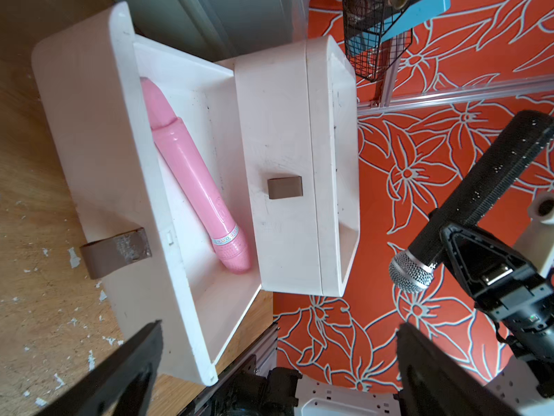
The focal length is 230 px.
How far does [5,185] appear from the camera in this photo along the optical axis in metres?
0.185

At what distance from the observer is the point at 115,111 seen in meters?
0.136

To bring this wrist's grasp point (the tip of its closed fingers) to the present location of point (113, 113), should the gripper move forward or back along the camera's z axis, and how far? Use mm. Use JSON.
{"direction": "forward", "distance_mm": 40}

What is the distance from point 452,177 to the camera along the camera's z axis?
743 mm

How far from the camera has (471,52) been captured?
2.010 feet

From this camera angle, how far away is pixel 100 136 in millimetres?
145

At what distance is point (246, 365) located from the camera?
1.921 feet

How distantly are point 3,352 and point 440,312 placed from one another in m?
0.900

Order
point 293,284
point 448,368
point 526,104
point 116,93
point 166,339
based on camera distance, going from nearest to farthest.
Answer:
point 448,368 → point 116,93 → point 166,339 → point 293,284 → point 526,104

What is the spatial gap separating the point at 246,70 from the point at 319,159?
0.379 ft

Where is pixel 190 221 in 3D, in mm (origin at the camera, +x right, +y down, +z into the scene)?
(-103, 14, 277)

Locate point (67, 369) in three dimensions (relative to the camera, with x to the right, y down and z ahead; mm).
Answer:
(-203, 146, 227)

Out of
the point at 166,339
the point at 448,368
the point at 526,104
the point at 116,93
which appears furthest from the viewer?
the point at 526,104

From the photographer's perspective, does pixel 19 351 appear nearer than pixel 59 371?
Yes

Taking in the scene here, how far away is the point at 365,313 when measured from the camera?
0.773 meters

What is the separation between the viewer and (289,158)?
0.248 m

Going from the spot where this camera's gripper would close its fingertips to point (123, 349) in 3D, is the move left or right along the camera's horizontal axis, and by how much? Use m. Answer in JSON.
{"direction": "left", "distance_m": 0.051}

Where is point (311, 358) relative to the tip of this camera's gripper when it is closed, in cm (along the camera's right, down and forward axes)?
(11.9, 43.1, 71.2)

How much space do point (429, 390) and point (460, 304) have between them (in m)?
0.822

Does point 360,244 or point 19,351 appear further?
point 360,244

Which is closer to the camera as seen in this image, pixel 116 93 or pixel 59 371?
pixel 116 93

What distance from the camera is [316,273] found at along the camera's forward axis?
278mm

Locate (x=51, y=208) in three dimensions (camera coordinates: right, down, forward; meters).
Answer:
(-0.210, 0.000, 0.214)

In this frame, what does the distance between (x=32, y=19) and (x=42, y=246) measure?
7.46 inches

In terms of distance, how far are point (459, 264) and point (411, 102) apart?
2.302ft

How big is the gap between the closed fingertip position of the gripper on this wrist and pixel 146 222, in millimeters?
111

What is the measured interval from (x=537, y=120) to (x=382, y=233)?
578 mm
